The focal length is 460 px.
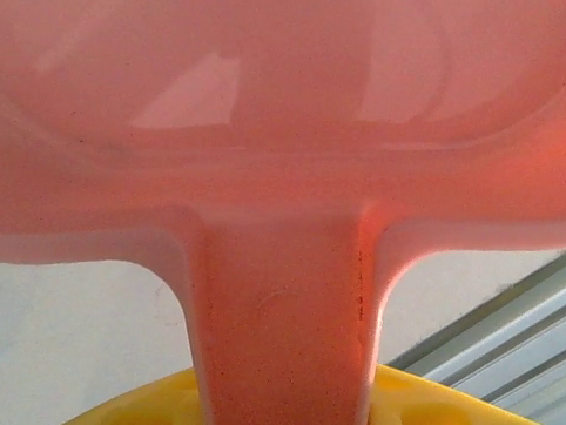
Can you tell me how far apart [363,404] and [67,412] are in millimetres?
200

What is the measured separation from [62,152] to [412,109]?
60mm

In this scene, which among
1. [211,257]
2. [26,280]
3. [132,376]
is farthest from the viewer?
[132,376]

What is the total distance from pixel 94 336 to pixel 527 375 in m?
0.210

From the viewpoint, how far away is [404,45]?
0.254 ft

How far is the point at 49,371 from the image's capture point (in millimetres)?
201

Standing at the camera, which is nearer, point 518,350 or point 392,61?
point 392,61

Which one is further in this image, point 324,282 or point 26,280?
point 26,280

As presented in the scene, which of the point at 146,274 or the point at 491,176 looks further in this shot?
the point at 146,274

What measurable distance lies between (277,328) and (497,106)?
5.3 centimetres

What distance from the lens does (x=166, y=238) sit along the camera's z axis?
0.057 m

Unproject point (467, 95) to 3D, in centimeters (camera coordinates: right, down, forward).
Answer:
(3.2, -2.0, 7.9)

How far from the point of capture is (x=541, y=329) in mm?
215

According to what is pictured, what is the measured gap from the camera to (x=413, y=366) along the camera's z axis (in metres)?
0.221

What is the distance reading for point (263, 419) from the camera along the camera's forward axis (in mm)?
67

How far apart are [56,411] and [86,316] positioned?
6.6 centimetres

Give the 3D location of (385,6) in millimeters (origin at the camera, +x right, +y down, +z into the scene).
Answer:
(17, -34, 76)

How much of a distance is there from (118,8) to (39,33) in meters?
0.014

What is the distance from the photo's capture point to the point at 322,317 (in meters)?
0.063

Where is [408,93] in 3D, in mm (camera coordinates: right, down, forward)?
(22, -21, 79)

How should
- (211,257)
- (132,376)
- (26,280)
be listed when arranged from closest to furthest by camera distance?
(211,257), (26,280), (132,376)

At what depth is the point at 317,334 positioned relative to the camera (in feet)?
0.209

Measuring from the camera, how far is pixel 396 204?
0.062 metres
